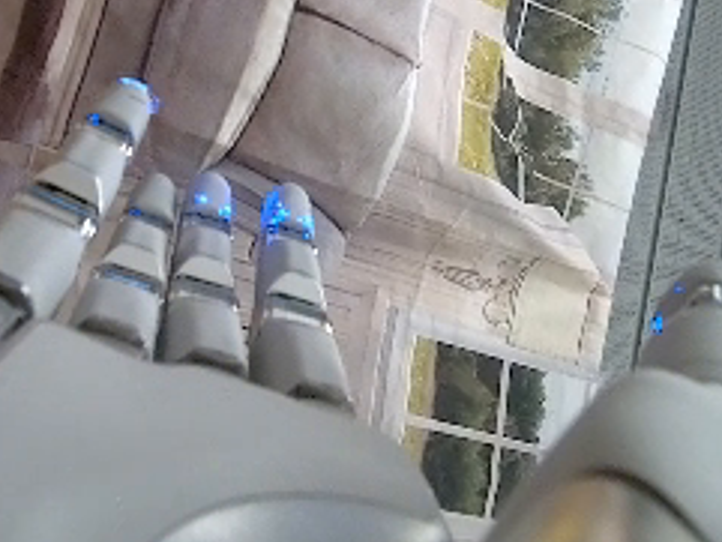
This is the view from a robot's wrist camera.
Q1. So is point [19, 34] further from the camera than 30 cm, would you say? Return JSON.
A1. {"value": true}

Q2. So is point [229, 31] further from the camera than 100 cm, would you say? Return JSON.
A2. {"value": false}

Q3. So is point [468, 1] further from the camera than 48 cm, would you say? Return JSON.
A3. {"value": true}

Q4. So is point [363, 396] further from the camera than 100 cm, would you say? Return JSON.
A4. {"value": false}

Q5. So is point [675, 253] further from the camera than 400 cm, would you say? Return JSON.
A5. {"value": false}

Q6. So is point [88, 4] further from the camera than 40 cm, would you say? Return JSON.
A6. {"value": true}

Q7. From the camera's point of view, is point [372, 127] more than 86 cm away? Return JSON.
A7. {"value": false}

